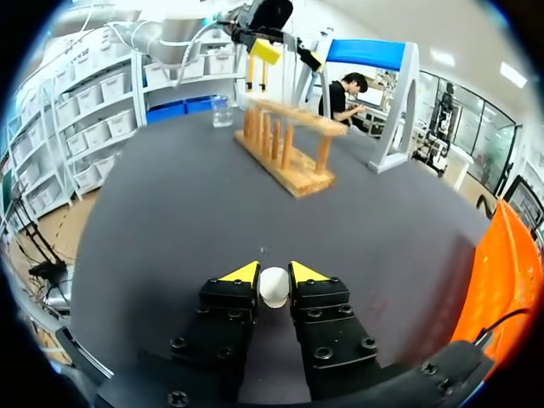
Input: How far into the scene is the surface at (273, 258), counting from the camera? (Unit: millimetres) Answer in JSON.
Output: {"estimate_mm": 150}
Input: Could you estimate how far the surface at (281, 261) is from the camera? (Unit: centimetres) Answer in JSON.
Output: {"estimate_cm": 14.9}
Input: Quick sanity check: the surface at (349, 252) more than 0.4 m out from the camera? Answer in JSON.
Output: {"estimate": false}
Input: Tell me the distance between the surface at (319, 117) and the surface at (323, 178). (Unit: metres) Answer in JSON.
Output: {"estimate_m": 0.083}
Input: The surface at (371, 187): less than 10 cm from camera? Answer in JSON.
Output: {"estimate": false}
